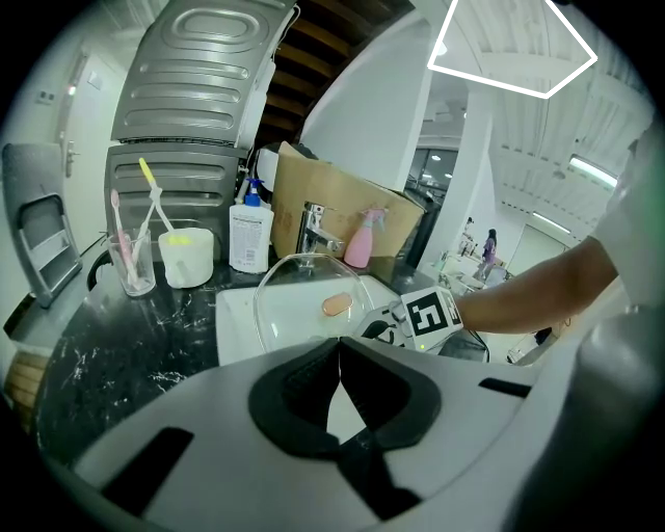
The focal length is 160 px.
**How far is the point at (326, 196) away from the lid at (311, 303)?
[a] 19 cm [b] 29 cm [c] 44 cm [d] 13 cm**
b

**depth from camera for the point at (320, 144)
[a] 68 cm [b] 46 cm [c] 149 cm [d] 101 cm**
c

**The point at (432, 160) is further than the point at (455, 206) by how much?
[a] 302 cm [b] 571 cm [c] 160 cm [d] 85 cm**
a

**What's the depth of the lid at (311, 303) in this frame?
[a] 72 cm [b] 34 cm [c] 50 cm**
b

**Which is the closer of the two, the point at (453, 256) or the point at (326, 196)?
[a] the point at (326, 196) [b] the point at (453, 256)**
a

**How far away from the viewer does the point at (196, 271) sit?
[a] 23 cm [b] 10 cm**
a

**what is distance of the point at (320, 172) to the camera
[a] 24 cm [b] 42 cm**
b

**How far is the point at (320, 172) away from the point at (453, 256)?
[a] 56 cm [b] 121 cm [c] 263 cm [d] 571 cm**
b

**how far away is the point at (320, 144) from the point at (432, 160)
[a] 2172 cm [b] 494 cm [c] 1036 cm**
b

